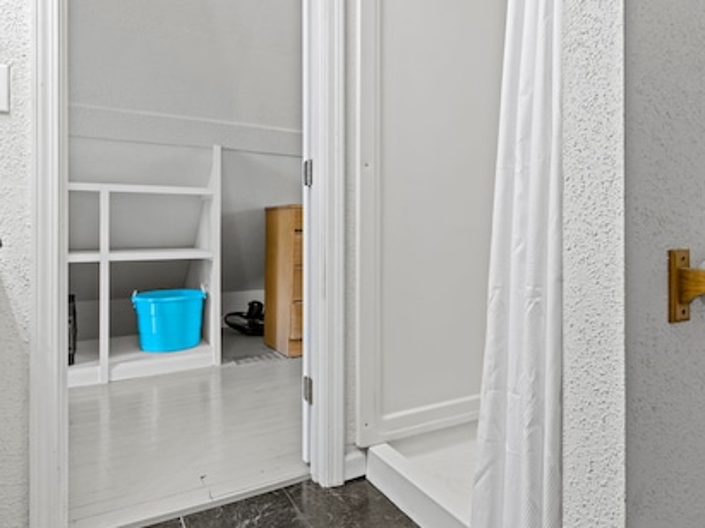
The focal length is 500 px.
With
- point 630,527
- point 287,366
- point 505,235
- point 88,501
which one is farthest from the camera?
point 287,366

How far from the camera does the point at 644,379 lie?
71 cm

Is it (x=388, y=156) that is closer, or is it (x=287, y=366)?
(x=388, y=156)

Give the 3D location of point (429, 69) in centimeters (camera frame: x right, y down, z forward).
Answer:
(28, -69, 172)

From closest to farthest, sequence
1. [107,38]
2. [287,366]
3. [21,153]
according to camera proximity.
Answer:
[21,153]
[107,38]
[287,366]

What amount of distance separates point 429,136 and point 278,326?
6.18 feet

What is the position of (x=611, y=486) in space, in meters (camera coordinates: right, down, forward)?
(0.38, 0.32, 0.72)

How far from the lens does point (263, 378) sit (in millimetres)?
2751

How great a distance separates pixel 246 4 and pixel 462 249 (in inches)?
65.5

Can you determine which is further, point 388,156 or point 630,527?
point 388,156

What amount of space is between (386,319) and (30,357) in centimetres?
97

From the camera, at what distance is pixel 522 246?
90cm

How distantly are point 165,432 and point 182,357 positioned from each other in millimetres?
927

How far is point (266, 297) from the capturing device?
347 centimetres

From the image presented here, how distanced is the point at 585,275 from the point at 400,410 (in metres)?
1.13

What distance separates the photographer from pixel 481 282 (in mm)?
1873

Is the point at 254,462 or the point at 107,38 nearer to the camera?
the point at 254,462

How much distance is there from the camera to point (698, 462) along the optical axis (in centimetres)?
80

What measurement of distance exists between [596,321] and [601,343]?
0.03m

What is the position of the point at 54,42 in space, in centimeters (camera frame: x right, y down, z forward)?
(-69, -52, 122)

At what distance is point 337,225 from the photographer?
5.30ft

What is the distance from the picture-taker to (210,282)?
3091 mm

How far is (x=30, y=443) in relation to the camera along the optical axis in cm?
127
